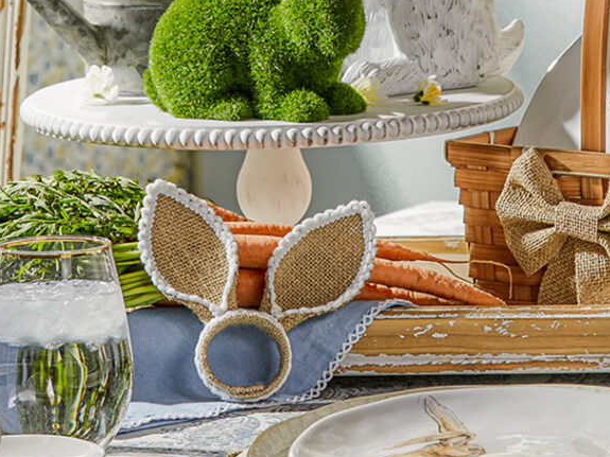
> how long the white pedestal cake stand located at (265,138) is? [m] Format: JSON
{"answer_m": 0.34}
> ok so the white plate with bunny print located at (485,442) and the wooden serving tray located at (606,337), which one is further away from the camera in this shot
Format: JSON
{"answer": "wooden serving tray"}
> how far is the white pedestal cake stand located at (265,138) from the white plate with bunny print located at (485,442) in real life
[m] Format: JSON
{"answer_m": 0.41}
